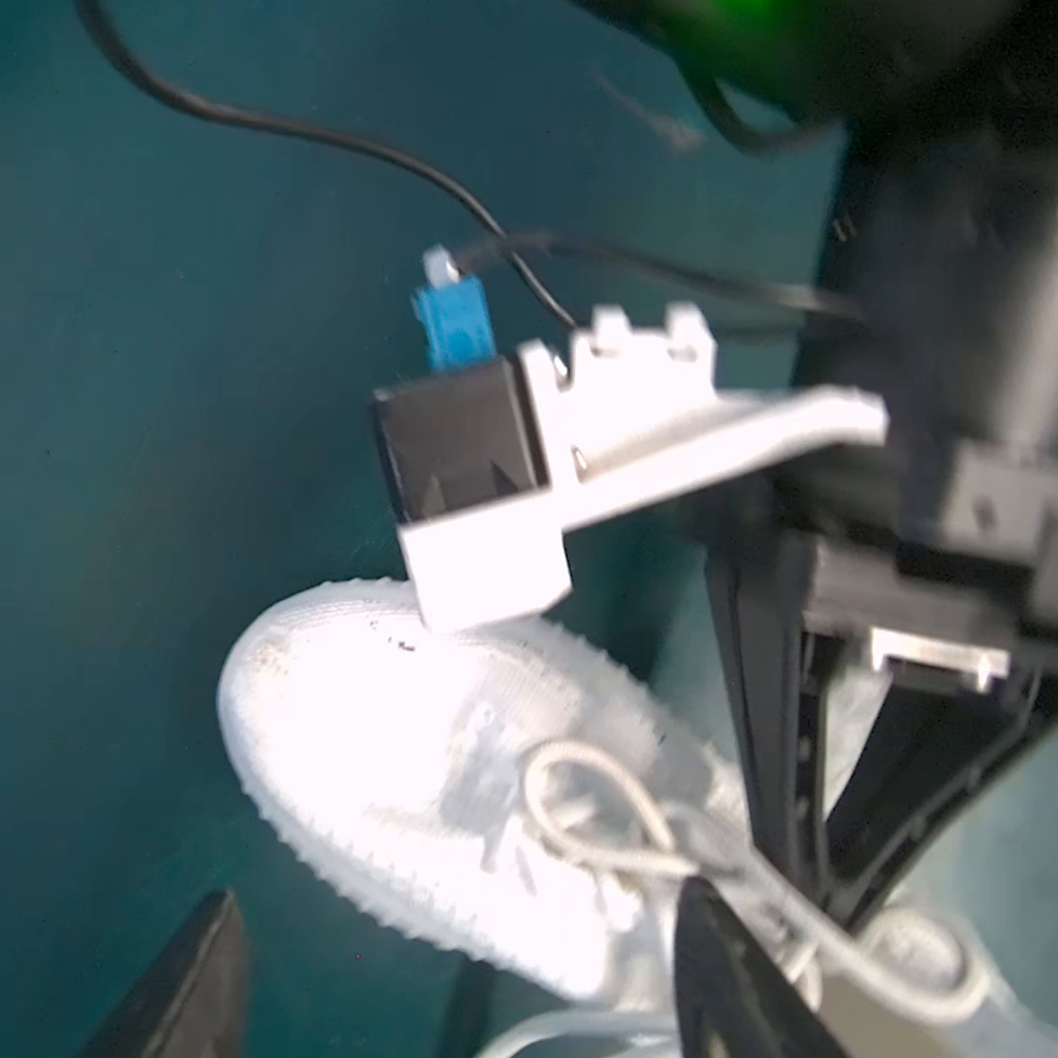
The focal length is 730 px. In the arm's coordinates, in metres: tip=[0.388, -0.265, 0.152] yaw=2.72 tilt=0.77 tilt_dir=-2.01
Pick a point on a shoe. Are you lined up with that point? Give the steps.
Shoe: at (393, 771)
Where the gripper would land, going straight down: (435, 815)
Offset right in the picture ≈ -0.012 m
Offset up in the picture ≈ 0.010 m
Picture right, in the arm's axes = (cos(yaw), sin(yaw)) = (cos(2.72), sin(2.72)) = (-0.912, 0.409)
Picture up, in the arm's axes = (-sin(yaw), cos(yaw)) = (-0.409, -0.912)
Move = offset right × picture right + offset up × picture up = -0.012 × (-0.912, 0.409) + 0.010 × (-0.409, -0.912) = (0.007, -0.014) m
Goal = tip + move = (0.388, -0.265) + (0.007, -0.014) = (0.395, -0.279) m
Distance to move = √(0.007² + (-0.014)²) = 0.016 m
Lined up (within 0.02 m)? 0.016 < 0.02, so yes
